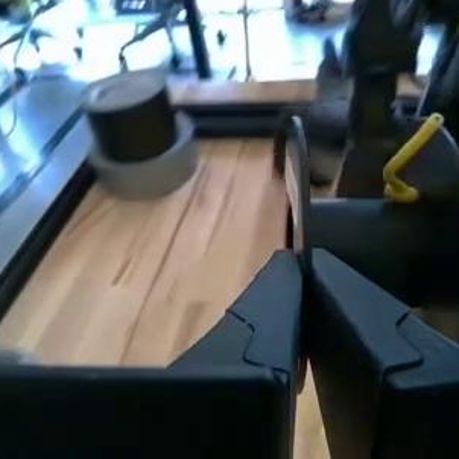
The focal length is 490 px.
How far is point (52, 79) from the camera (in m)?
3.352
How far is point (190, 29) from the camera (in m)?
2.395
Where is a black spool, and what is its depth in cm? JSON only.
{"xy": [126, 107], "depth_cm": 56.8}
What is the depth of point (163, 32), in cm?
328.5
